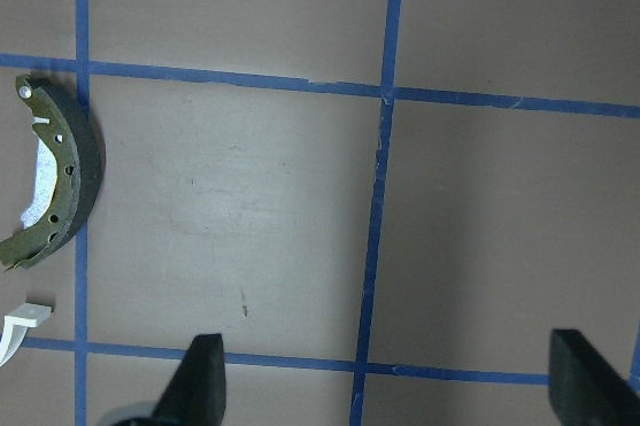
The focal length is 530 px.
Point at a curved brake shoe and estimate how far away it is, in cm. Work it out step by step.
Pixel: (69, 162)
Edge pixels: (45, 256), (62, 89)
Apparent span = √((62 − 45)² + (256 − 89)²) = 168 px
Physical span ≈ 13.2 cm
Distance = focal length × physical span / apparent span = 530 × 13.2 / 168 = 41.6 cm
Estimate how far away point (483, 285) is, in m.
0.449
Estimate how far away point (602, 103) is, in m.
0.424
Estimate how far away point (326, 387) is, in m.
0.464
